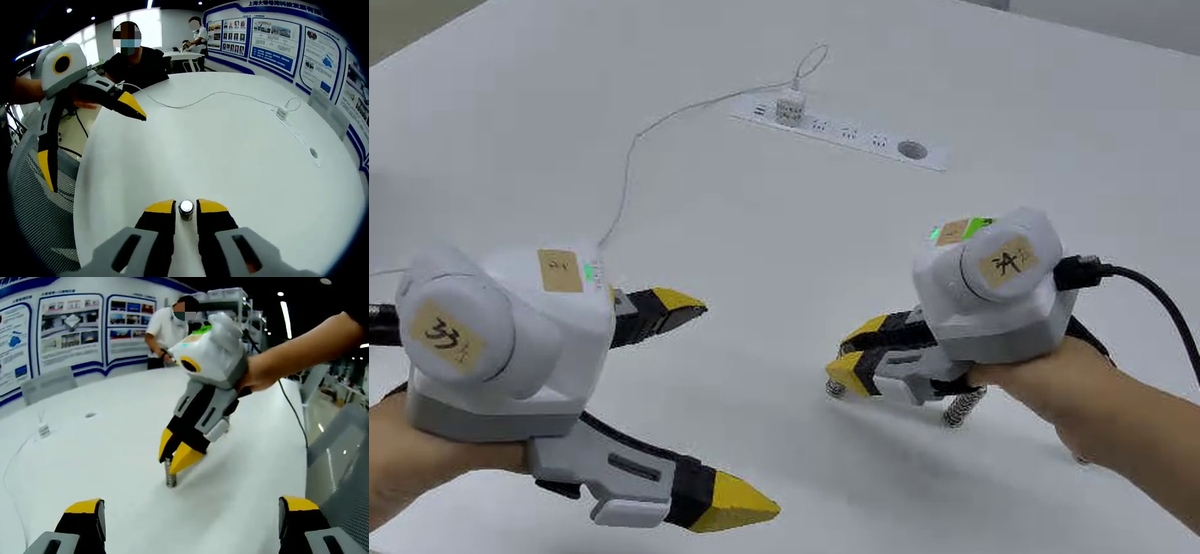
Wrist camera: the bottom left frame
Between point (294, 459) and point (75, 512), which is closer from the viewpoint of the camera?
point (75, 512)

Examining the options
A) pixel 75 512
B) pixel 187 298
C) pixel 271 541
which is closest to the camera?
pixel 75 512

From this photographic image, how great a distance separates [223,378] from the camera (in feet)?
0.558

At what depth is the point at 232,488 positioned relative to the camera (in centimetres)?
22.7

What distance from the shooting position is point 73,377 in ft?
3.079

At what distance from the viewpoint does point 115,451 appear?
30.5 cm

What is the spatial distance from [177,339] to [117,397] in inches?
41.76

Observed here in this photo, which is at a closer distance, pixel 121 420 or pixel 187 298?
pixel 121 420

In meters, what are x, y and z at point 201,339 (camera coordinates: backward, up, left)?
(-0.155, 0.081, -0.018)

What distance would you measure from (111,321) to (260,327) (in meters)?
2.883

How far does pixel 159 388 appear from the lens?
29.79 inches

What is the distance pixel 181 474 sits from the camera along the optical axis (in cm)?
25.5

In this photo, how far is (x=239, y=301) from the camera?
178.8 cm

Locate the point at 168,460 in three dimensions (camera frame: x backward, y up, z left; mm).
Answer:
(-214, -61, 22)

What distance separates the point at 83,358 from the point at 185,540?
2.307 m

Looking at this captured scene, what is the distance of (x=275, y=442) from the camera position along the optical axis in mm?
344

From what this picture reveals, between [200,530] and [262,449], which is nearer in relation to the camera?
[200,530]

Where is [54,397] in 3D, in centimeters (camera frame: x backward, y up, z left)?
(-70.6, 12.1, 76.7)

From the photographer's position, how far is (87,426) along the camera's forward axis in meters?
0.397

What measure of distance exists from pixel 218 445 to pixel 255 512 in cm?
17.3

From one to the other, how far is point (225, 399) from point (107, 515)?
8.67 inches

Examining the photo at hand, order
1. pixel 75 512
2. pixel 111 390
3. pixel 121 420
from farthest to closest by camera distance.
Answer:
pixel 111 390 > pixel 121 420 > pixel 75 512

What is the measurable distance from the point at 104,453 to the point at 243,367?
0.298 metres
